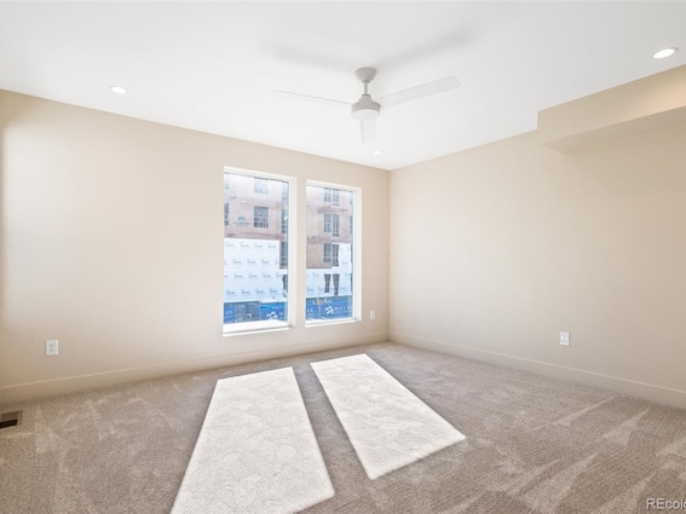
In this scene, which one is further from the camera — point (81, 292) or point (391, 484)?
point (81, 292)

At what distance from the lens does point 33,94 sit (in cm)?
307

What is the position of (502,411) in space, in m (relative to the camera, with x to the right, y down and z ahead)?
(1.24, 1.20, 2.90)

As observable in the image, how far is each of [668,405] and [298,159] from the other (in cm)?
434

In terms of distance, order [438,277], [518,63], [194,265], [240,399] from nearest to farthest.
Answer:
[518,63] < [240,399] < [194,265] < [438,277]

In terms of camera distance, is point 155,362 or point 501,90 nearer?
point 501,90

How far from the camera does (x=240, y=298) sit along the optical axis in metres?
4.33

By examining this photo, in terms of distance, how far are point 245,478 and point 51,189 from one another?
2.91m

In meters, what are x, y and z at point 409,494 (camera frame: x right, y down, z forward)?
(0.33, 1.18, 1.85)

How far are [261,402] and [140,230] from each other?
2.03 m

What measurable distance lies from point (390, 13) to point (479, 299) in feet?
10.8

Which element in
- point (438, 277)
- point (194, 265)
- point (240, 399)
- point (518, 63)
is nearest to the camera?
point (518, 63)

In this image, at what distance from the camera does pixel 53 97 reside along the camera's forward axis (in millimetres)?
3115

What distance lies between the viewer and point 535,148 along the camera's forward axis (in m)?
3.92

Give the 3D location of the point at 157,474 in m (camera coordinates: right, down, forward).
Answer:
(-1.01, 1.19, 2.01)

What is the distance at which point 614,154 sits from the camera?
3.37 m

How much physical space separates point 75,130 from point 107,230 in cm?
91

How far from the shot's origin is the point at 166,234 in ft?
12.2

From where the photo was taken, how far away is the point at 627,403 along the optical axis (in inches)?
122

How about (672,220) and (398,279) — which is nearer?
(672,220)

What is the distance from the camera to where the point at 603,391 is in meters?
3.37

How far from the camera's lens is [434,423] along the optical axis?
2661 millimetres

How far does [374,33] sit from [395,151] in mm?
2419
